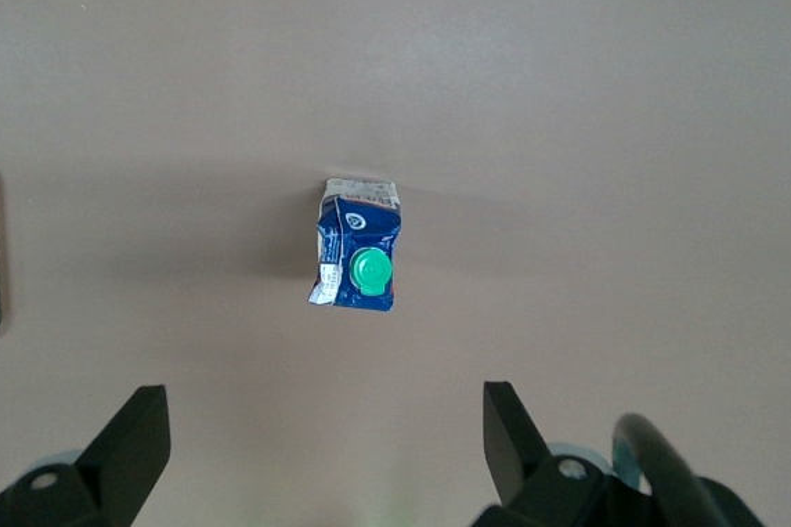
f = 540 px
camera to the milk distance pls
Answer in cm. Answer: 40.5 centimeters.
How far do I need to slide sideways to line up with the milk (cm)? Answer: Right 1.1 centimeters.
